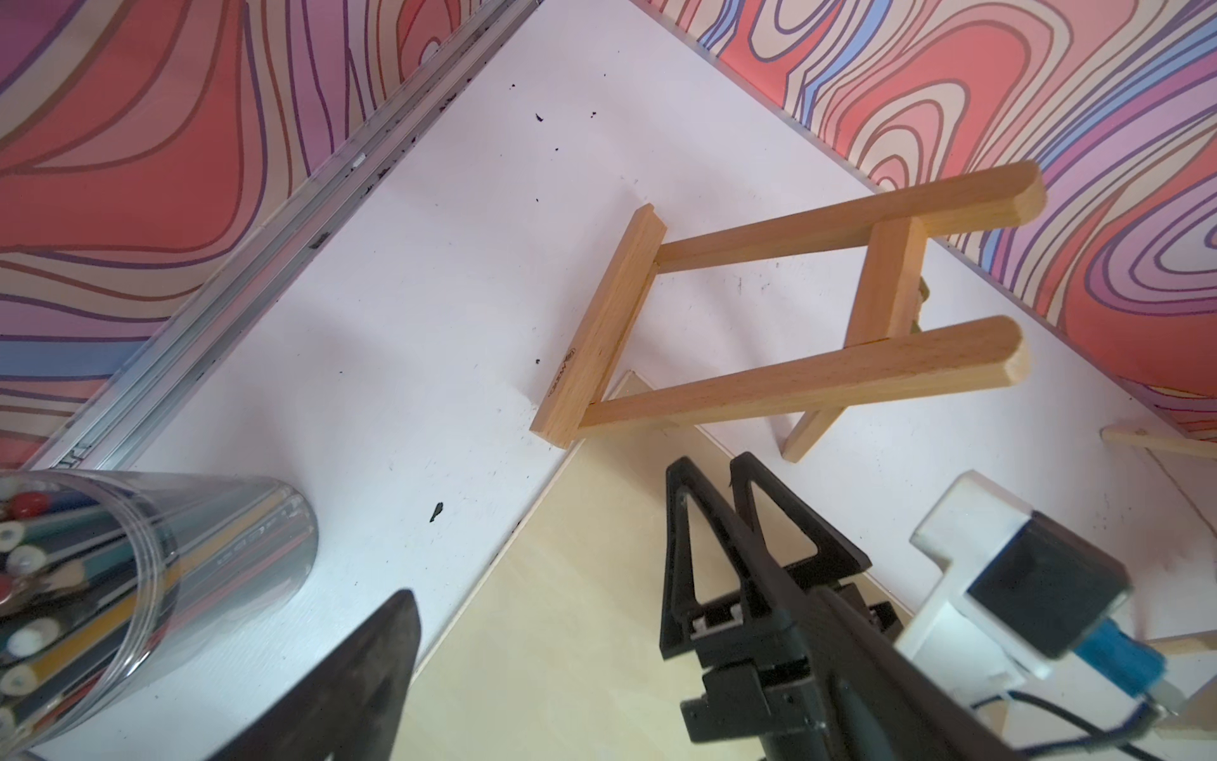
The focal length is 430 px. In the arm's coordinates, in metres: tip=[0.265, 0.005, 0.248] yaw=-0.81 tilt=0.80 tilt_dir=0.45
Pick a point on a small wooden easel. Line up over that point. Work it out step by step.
Small wooden easel: pixel (889, 366)
Spot straight below the gripper: (515, 539)
Gap right in the image ≈ 0.123 m
Gap up in the image ≈ 0.072 m
Image right, in the arm's axes = (cos(yaw), sin(yaw)) = (cos(-0.81), sin(-0.81)) = (0.689, -0.724)
Image up, in the arm's axes = (-sin(yaw), cos(yaw)) = (0.724, 0.689)
Move = gap right · image right + gap up · image up = 0.123 · (0.689, -0.724) + 0.072 · (0.724, 0.689) = (0.137, -0.039) m
Goal = tip + move = (0.265, 0.005) + (0.137, -0.039) = (0.402, -0.034) m
Length of the move = √(0.137² + (-0.039)²) = 0.142 m
Lined up to begin with (within 0.02 m)? 0.142 ≥ 0.02, so no
